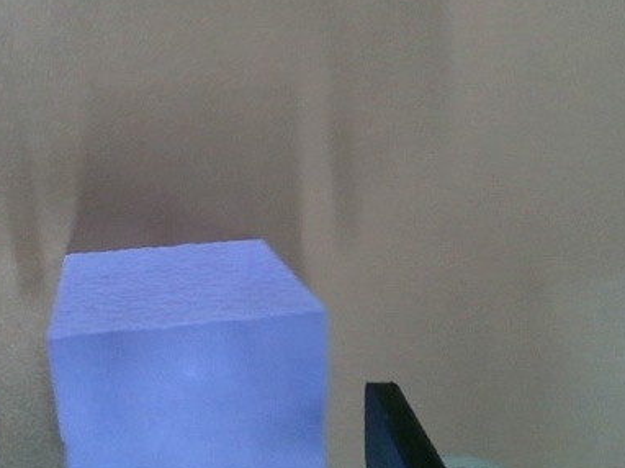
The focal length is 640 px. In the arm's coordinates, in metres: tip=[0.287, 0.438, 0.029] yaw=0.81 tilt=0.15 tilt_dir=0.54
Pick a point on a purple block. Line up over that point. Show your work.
Purple block: pixel (184, 401)
Where the gripper would land: (178, 395)
Gap right in the image ≈ -0.002 m
Gap up in the image ≈ 0.016 m
Image right, in the arm's axes = (cos(yaw), sin(yaw)) = (cos(0.81), sin(0.81)) = (0.689, 0.724)
Image up, in the arm's axes = (-sin(yaw), cos(yaw)) = (-0.724, 0.689)
Move = gap right × image right + gap up × image up = -0.002 × (0.689, 0.724) + 0.016 × (-0.724, 0.689) = (-0.013, 0.010) m
Goal = tip + move = (0.287, 0.438) + (-0.013, 0.010) = (0.274, 0.448) m
Distance to move = √((-0.013)² + 0.010²) = 0.016 m
Lined up to begin with (within 0.02 m)? 0.016 < 0.02, so yes
